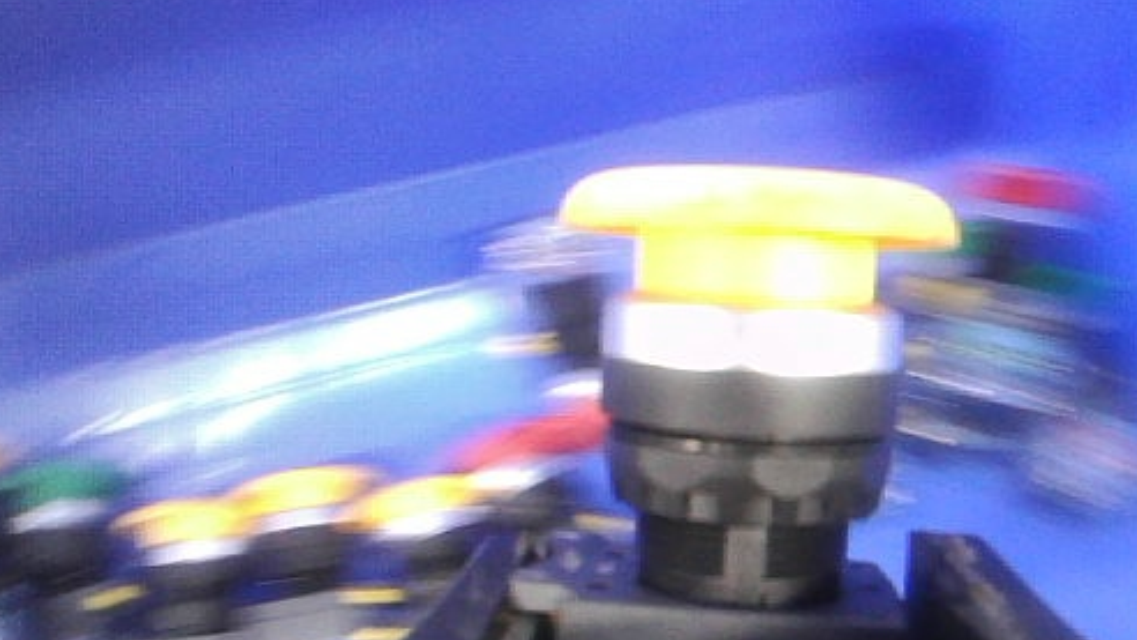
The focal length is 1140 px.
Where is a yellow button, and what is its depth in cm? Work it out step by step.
Pixel: (740, 234)
Endpoints: (603, 232), (954, 241)
Span in pixels = √((954 − 603)² + (241 − 232)²) = 351 px
Actual span ≈ 3.5 cm
Distance from the camera = focal length × actual span ÷ span in pixels = 1140 × 3.5 ÷ 351 = 11.4 cm
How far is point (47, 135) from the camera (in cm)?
34.3
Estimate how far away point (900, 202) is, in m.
0.106
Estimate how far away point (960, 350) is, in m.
0.349
